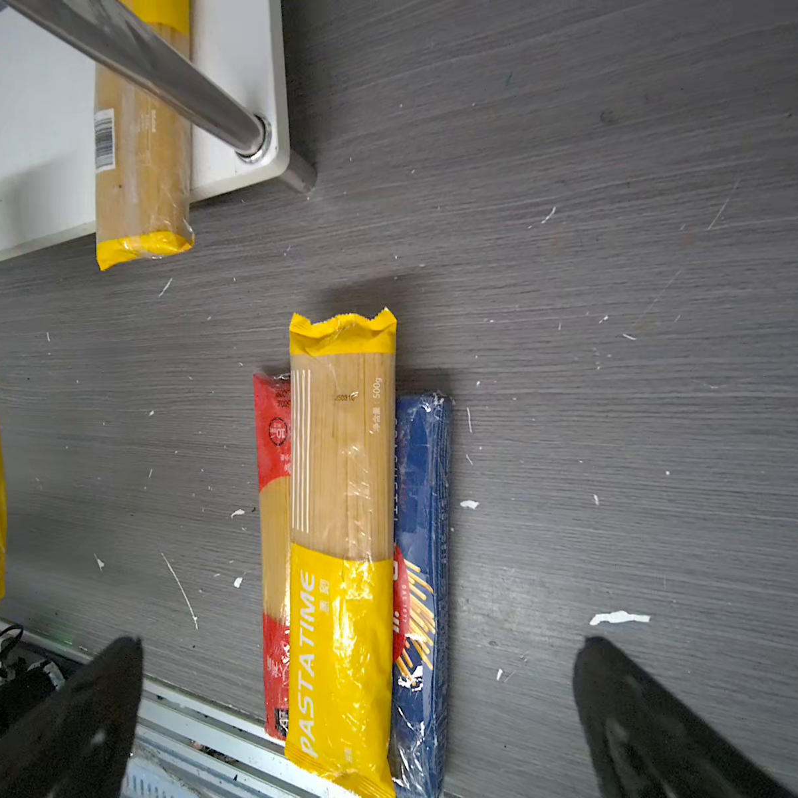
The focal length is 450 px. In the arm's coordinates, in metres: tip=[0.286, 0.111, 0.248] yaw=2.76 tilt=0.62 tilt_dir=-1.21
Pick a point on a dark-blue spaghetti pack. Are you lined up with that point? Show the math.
Dark-blue spaghetti pack: pixel (423, 411)
Going straight down, the gripper lands at: (525, 474)
Offset right in the image ≈ -0.064 m
Offset up in the image ≈ 0.040 m
Image right, in the arm's axes = (cos(yaw), sin(yaw)) = (cos(2.76), sin(2.76)) = (-0.928, 0.372)
Image up, in the arm's axes = (-sin(yaw), cos(yaw)) = (-0.372, -0.928)
Move = offset right * image right + offset up * image up = -0.064 * (-0.928, 0.372) + 0.040 * (-0.372, -0.928) = (0.045, -0.061) m
New position = tip + move = (0.286, 0.111) + (0.045, -0.061) = (0.331, 0.050) m
Length of the move = sqrt(0.045^2 + (-0.061)^2) = 0.076 m
Lined up (within 0.02 m)? 0.076 >= 0.02, so no
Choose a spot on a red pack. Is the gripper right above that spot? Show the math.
Red pack: pixel (268, 386)
Going straight down, the gripper lands at: (525, 474)
Offset right in the image ≈ -0.201 m
Offset up in the image ≈ 0.055 m
Image right, in the arm's axes = (cos(yaw), sin(yaw)) = (cos(2.76), sin(2.76)) = (-0.928, 0.372)
Image up, in the arm's axes = (-sin(yaw), cos(yaw)) = (-0.372, -0.928)
Move = offset right * image right + offset up * image up = -0.201 * (-0.928, 0.372) + 0.055 * (-0.372, -0.928) = (0.166, -0.126) m
New position = tip + move = (0.286, 0.111) + (0.166, -0.126) = (0.452, -0.015) m
Length of the move = sqrt(0.166^2 + (-0.126)^2) = 0.208 m
Lined up (within 0.02 m)? 0.208 >= 0.02, so no
